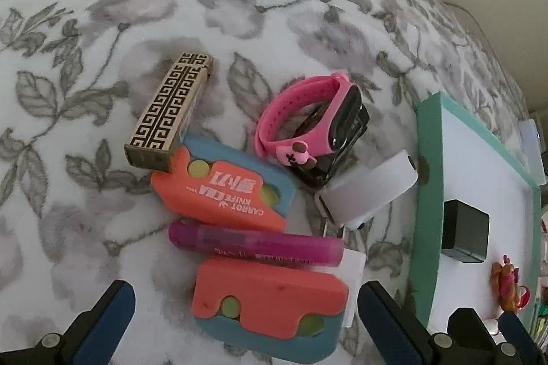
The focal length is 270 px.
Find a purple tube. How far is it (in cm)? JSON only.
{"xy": [254, 245], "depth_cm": 11.9}
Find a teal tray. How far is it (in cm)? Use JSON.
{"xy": [425, 213], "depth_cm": 16.6}
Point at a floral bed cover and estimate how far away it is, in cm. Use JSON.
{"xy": [24, 123], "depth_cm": 12.5}
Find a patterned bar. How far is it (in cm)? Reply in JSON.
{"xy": [168, 109], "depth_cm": 11.6}
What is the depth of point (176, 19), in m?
0.16
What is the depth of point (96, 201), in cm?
13.3
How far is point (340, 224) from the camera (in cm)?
14.0
